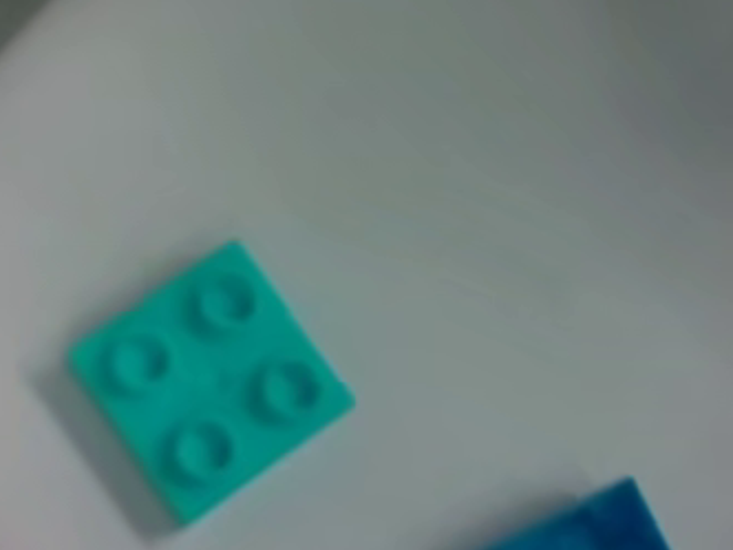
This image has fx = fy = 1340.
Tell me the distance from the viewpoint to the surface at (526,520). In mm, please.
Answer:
~214 millimetres
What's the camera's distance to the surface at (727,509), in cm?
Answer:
~22.3 centimetres
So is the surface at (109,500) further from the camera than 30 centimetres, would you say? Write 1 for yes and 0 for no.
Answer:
0
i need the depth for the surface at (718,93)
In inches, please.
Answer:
~9.6 inches
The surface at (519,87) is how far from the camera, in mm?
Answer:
~235 millimetres
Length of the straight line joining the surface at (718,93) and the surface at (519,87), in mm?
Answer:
~37 millimetres
